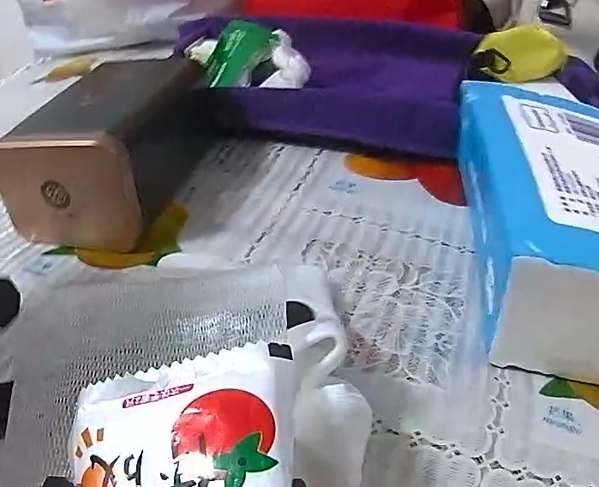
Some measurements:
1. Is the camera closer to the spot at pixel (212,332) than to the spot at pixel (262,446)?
no
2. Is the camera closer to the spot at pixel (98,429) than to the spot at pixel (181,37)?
yes
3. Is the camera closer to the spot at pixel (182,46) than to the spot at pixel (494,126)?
no
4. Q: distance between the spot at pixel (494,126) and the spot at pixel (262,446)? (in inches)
7.7
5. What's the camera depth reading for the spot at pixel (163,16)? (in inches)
20.4
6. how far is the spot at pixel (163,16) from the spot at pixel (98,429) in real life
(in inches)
20.1
